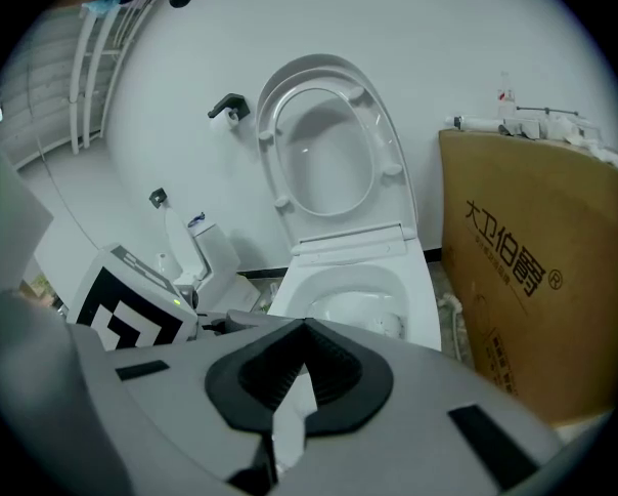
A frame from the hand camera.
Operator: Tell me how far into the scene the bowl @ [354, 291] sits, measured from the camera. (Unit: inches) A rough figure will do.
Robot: about 18 in
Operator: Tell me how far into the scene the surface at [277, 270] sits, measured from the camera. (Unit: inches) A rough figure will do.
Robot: about 46 in
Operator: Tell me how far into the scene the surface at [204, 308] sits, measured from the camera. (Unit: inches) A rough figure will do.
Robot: about 29 in
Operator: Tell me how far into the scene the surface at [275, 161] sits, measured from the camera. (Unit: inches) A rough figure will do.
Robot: about 15 in
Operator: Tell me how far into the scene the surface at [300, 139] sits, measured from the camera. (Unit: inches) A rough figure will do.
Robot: about 16 in
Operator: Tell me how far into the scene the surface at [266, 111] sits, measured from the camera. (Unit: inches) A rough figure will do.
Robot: about 13 in
